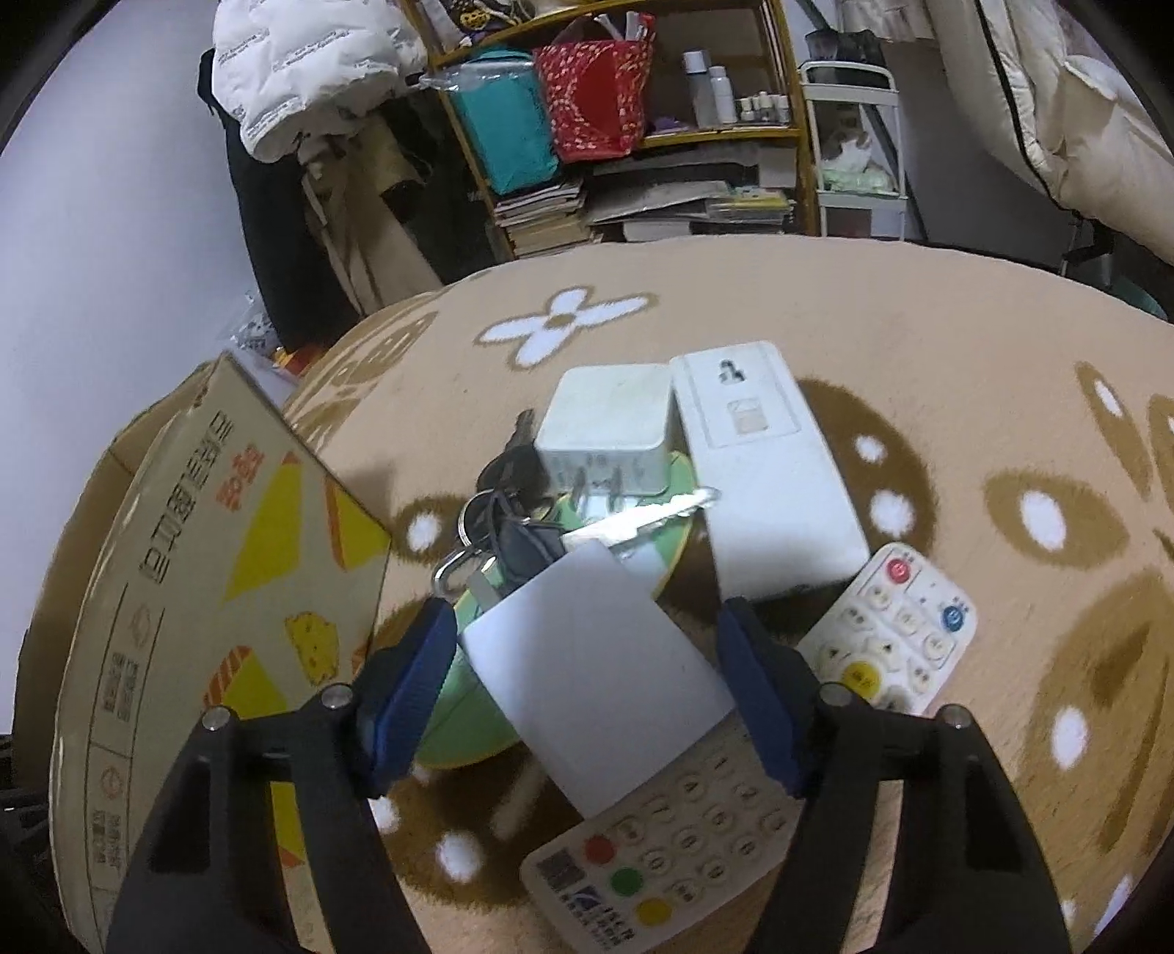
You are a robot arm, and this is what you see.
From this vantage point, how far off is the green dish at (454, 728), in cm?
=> 12.6 cm
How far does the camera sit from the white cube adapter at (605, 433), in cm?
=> 15.3 cm
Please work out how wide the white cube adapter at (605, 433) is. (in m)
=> 0.046 m
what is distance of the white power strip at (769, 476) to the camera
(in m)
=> 0.140 m
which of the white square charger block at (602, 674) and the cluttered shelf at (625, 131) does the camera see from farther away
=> the cluttered shelf
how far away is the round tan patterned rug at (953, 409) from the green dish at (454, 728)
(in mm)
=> 232 mm
